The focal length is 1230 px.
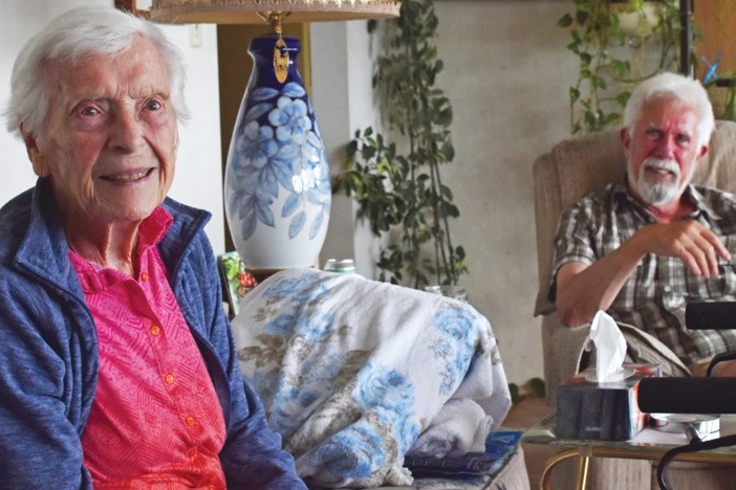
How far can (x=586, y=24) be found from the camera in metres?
4.13

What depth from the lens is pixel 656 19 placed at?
3952 millimetres

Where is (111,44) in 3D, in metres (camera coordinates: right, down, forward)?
(-0.30, -0.24, 1.45)

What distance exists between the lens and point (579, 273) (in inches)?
111

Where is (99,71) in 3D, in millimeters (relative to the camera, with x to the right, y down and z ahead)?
(-316, -204, 1447)

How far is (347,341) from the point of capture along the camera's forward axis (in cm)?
202

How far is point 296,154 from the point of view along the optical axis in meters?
2.44

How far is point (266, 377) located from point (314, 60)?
212 centimetres

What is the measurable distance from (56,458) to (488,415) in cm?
97

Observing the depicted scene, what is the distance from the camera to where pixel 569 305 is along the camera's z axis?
9.15 ft

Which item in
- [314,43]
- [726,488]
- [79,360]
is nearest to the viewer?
[79,360]

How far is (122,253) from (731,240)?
6.11 feet

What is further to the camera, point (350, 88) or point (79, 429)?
point (350, 88)

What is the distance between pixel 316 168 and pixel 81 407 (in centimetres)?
120

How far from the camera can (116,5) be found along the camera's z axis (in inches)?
100

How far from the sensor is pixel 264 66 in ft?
8.05

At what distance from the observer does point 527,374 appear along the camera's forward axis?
4.50 m

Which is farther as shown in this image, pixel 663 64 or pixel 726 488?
pixel 663 64

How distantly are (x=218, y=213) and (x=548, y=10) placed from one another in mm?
1823

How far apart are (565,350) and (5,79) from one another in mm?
1305

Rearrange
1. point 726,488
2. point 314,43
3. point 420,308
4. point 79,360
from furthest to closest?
point 314,43 → point 726,488 → point 420,308 → point 79,360

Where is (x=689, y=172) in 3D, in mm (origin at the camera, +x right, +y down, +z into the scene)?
(777, -176, 2973)

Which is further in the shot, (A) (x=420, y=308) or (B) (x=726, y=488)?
(B) (x=726, y=488)
